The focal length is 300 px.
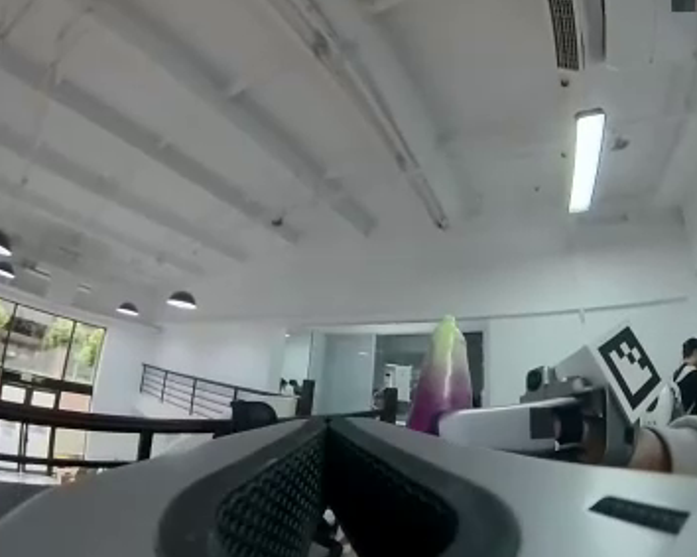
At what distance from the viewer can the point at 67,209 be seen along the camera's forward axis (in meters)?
4.036

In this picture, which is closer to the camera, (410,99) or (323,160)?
(410,99)

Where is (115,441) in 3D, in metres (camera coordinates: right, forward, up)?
(-5.682, 5.534, -4.136)

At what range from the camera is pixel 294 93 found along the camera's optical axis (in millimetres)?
2416

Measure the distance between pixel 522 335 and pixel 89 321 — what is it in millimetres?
9020

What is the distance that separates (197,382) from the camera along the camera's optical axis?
5.860 meters

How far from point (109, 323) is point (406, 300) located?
7440mm

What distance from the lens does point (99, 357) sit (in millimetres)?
6292

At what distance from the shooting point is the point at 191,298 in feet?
15.738

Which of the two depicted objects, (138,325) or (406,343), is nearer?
(406,343)

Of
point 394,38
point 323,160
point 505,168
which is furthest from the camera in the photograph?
point 323,160

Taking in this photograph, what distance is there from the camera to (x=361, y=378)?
585.7 cm

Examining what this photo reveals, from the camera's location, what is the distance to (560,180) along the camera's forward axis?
111.93 inches

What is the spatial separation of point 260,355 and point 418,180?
4.186m

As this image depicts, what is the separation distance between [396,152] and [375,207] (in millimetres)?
1396

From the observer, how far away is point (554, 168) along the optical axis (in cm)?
271.0

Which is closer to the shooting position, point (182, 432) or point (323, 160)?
point (182, 432)

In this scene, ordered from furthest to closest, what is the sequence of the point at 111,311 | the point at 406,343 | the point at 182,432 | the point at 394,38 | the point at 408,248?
the point at 111,311 → the point at 406,343 → the point at 408,248 → the point at 394,38 → the point at 182,432

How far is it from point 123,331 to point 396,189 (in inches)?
300.65

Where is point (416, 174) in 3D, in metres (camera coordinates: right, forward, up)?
(0.718, 2.965, 1.087)

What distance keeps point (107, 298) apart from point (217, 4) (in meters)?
7.382

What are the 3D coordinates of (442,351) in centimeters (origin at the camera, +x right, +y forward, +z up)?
(7.8, 23.9, -6.1)

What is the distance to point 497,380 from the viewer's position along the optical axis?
123.21 inches
